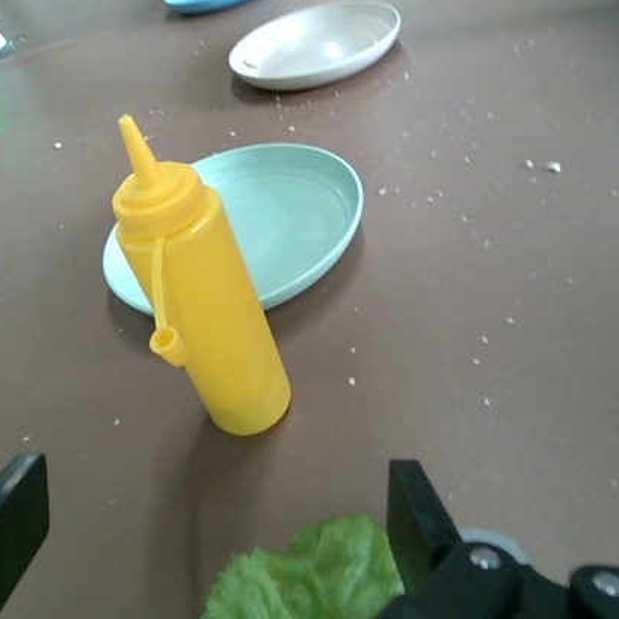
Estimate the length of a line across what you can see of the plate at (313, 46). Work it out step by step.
True size ~ 19.1 cm
Edge pixels: (233, 69), (400, 22)
Size in the image = sqrt((400 - 233)**2 + (69 - 22)**2) = 173 px
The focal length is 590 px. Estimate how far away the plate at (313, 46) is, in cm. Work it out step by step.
Distance from the camera = focal length * true size / size in the image = 590 * 19.1 / 173 = 65.1 cm
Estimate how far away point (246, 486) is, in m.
0.294
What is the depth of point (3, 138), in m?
0.759
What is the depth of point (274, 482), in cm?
29.3
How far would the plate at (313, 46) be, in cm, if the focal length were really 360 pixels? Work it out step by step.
Distance from the camera = focal length * true size / size in the image = 360 * 19.1 / 173 = 39.7 cm
